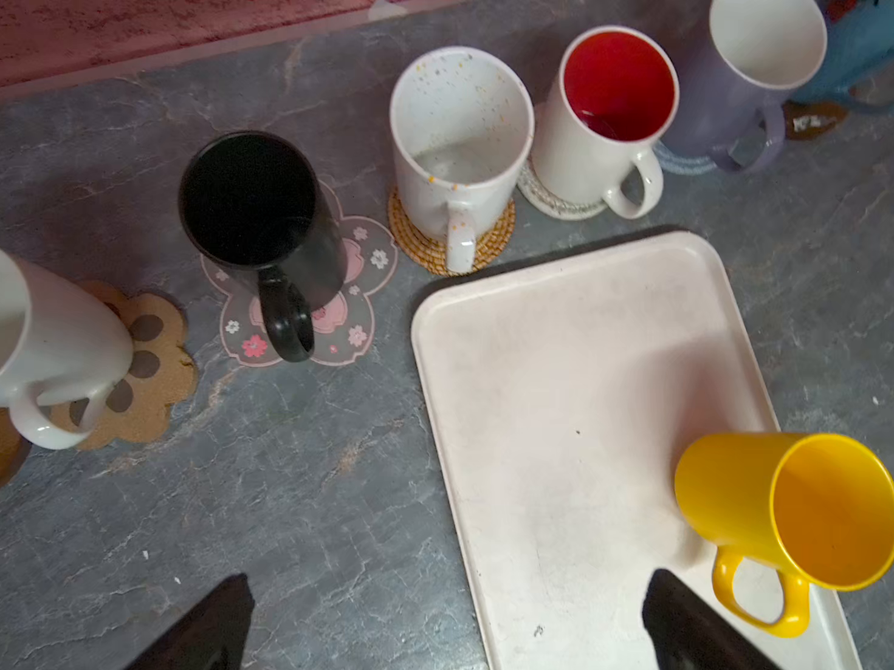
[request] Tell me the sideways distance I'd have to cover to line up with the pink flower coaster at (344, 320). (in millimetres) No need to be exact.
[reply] 79 left
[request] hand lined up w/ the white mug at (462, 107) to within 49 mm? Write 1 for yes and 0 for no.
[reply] 0
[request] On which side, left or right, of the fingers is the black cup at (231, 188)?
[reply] left
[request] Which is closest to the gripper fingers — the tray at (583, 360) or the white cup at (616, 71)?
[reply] tray
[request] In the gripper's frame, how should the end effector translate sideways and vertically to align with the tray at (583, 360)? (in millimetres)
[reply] 115 right, then 63 down
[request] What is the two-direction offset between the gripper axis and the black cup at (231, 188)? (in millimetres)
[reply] 138 left, then 62 up
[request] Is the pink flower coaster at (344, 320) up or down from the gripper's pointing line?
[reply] down
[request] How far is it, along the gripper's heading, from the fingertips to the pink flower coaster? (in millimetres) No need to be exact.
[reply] 248
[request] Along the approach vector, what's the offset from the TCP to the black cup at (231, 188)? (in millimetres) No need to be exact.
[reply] 228
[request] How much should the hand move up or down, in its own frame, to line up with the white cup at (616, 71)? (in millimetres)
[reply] 131 up
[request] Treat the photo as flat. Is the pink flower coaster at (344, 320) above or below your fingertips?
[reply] above
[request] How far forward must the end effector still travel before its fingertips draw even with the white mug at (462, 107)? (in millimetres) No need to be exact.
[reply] 282
